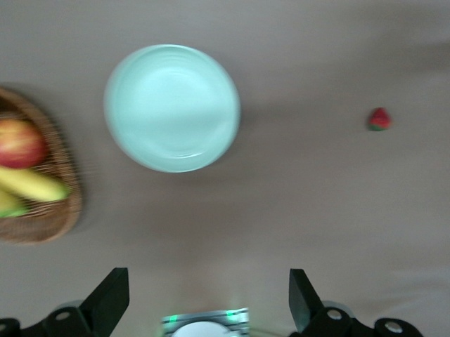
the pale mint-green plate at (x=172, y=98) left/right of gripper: Left.
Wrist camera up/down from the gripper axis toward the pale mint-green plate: Up.
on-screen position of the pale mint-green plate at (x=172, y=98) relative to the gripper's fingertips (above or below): Above.
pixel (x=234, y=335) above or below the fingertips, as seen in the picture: Below.
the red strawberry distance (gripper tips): 43.5 cm.
